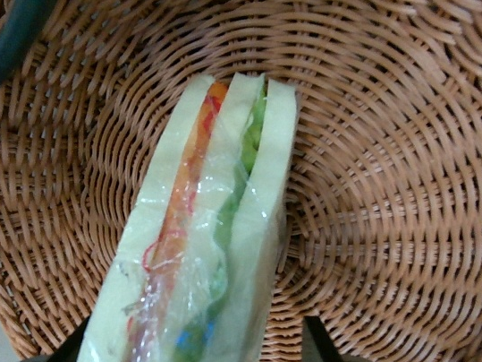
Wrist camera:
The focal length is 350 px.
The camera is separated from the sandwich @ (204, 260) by 10.4cm.
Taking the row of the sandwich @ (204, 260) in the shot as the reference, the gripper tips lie below it.
